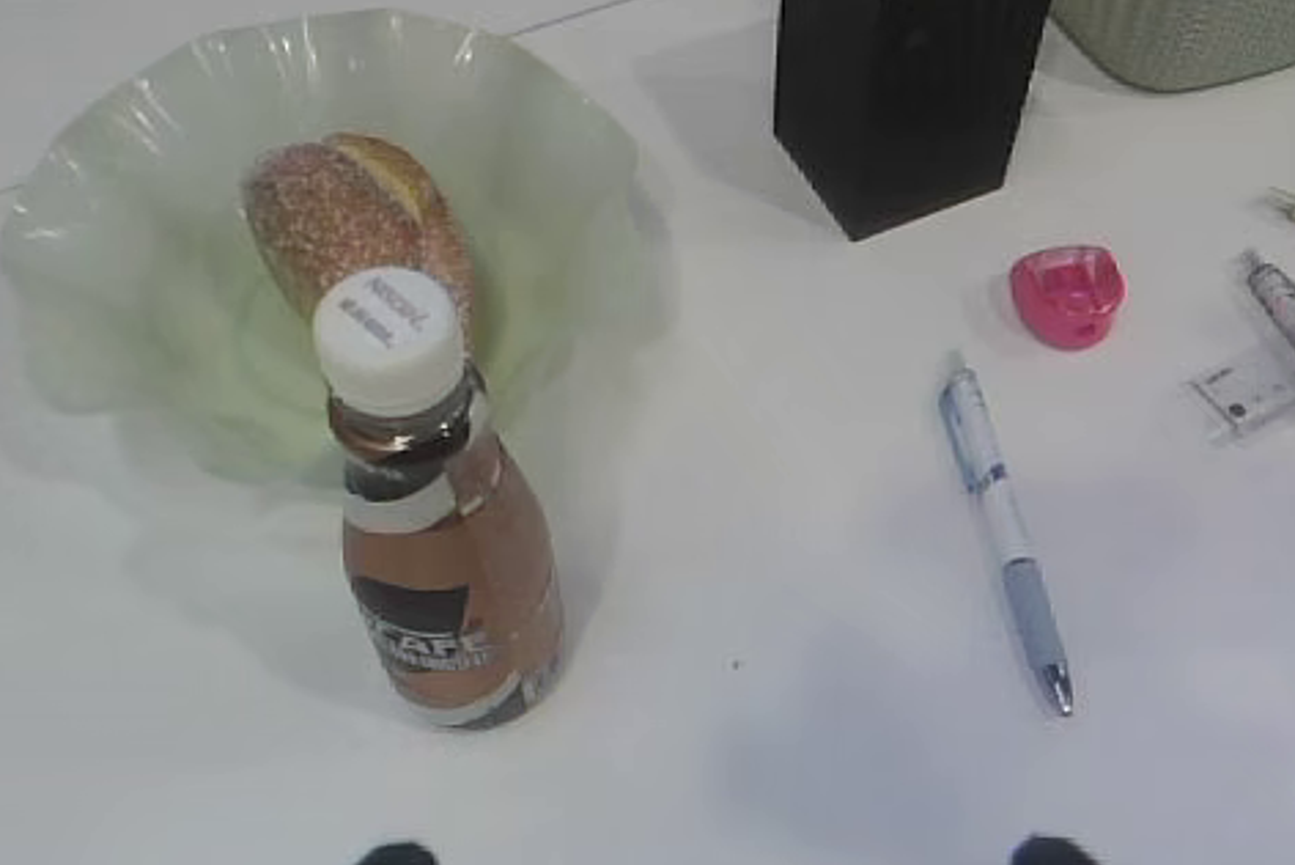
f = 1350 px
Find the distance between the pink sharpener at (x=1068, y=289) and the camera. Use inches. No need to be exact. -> Close to 20 in.
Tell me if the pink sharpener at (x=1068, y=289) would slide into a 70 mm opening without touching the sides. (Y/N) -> Y
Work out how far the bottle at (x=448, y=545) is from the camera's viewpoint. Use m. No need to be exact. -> It's roughly 0.34 m from the lens.
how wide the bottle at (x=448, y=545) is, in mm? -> About 46 mm.
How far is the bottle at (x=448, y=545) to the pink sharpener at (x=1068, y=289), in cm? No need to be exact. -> Close to 28 cm.
